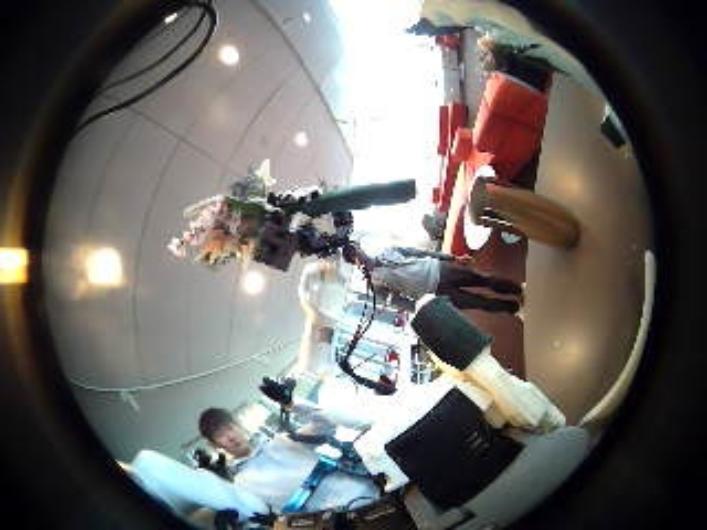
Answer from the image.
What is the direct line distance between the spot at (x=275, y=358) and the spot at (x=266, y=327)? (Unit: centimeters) I'd say 80.0 centimeters.
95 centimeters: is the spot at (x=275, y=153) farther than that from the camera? Yes.
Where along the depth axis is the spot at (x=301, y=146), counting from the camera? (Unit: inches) Maybe 89.5 inches.
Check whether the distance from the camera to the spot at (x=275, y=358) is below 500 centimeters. Yes.
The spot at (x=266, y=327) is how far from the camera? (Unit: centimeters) Its depth is about 239.4 centimeters.
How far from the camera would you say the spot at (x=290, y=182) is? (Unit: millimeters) I'd say 2277 millimeters.
